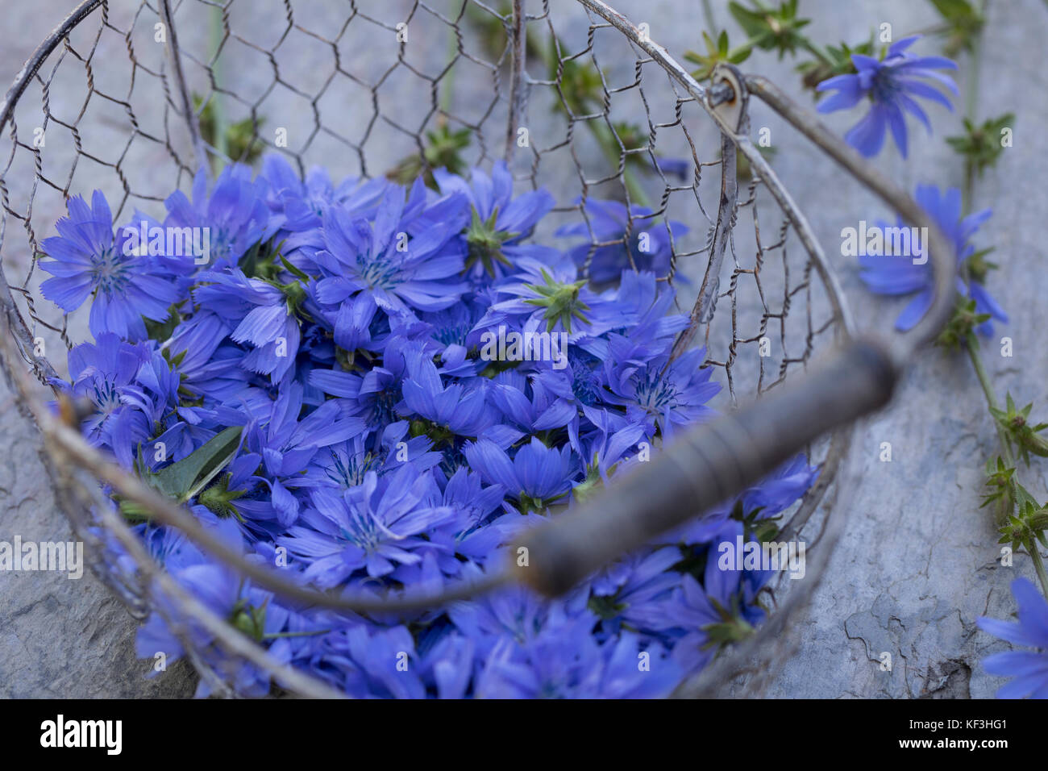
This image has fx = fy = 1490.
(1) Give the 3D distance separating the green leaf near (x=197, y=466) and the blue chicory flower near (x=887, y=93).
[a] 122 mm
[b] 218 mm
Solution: [b]
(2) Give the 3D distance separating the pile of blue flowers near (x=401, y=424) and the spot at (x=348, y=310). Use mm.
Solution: 31 mm
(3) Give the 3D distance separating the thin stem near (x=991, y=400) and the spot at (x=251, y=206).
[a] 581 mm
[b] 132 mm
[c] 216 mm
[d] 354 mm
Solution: [c]
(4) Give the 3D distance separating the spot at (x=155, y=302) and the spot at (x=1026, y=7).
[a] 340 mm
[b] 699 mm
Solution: [a]
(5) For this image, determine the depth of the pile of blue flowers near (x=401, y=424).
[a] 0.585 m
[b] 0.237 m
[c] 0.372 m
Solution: [c]
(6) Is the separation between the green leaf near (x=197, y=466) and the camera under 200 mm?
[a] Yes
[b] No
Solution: [b]
